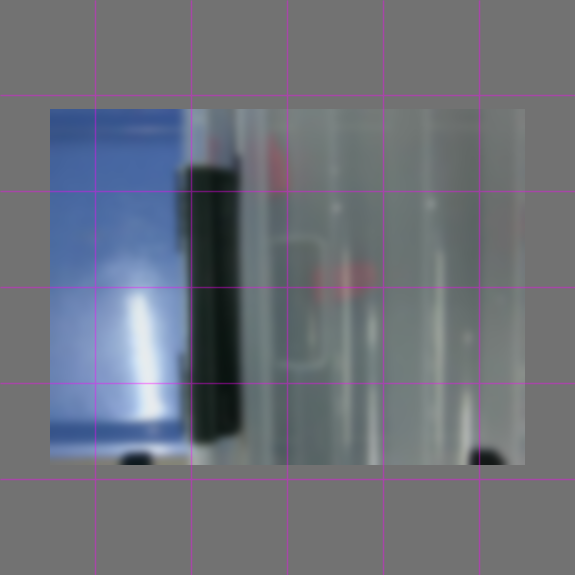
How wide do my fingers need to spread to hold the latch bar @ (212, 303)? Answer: The latch bar @ (212, 303): about 3.4 centimeters.
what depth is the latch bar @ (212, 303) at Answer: 33.1 centimeters.
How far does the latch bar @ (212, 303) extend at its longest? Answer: Around 17.8 centimeters, longest side.
